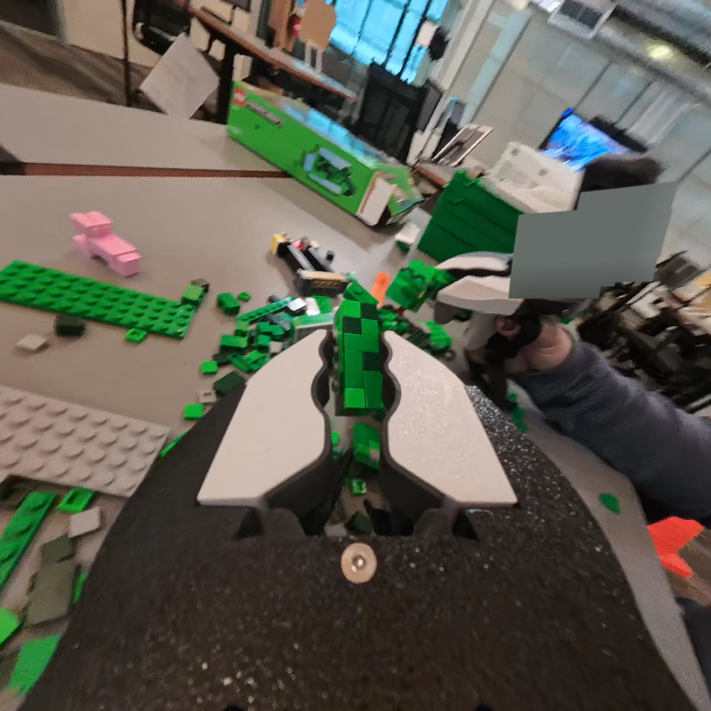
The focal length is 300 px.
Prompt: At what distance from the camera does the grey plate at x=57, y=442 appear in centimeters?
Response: about 12.2 cm

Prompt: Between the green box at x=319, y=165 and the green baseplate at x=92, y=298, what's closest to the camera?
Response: the green baseplate

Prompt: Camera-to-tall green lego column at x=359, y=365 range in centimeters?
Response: about 12.4 cm

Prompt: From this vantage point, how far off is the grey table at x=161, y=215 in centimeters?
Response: about 27.3 cm

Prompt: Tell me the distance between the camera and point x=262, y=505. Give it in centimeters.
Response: about 6.2 cm

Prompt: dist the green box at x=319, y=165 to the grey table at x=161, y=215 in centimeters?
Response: about 29.6 cm

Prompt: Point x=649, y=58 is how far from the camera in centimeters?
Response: about 413.3 cm

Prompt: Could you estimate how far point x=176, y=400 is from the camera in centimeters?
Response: about 16.3 cm

